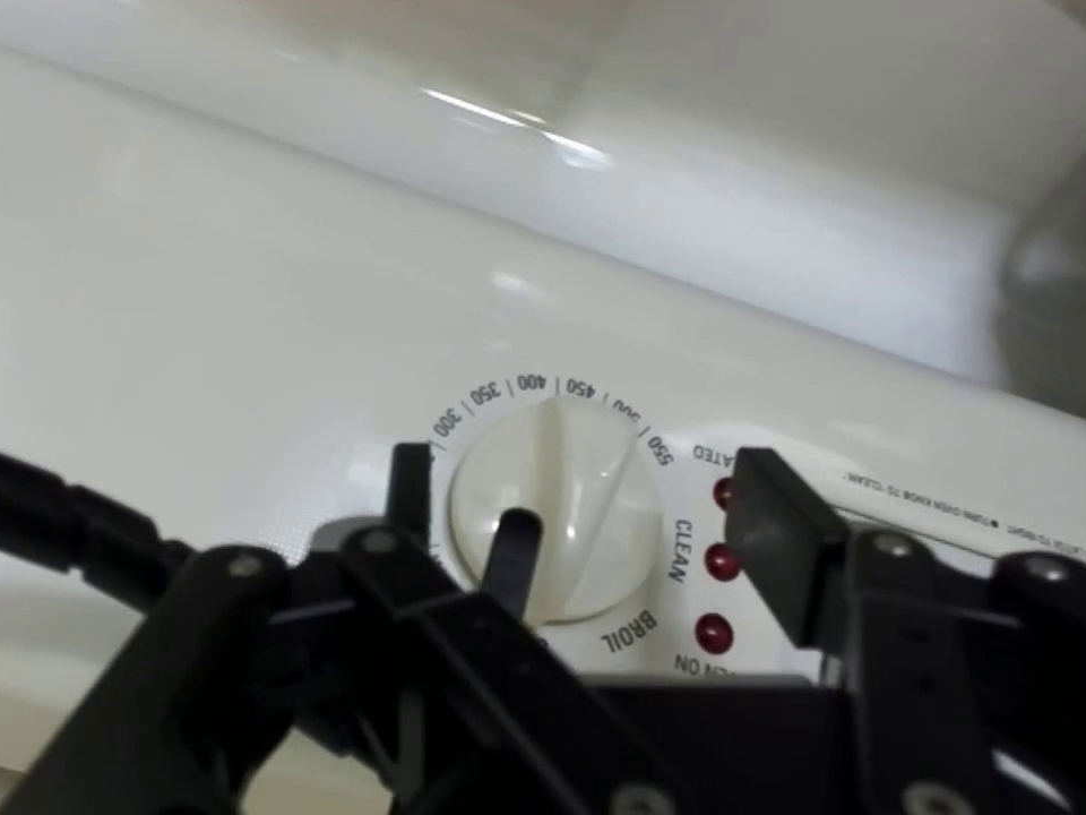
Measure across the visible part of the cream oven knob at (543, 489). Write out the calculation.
Actual span ≈ 5.2 cm
Edge pixels: (518, 408), (585, 619)
Span in the image = √((585 − 518)² + (619 − 408)²) = 221 px
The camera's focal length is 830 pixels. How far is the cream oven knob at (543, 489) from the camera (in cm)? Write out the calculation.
Depth = focal length × actual span / span in the image = 830 × 5.2 / 221 = 19.5 cm
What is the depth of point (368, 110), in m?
0.340
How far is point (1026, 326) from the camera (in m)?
0.354
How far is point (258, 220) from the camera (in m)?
0.217
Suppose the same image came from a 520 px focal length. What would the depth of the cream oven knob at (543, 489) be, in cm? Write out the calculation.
Depth = focal length × actual span / span in the image = 520 × 5.2 / 221 = 12.2 cm
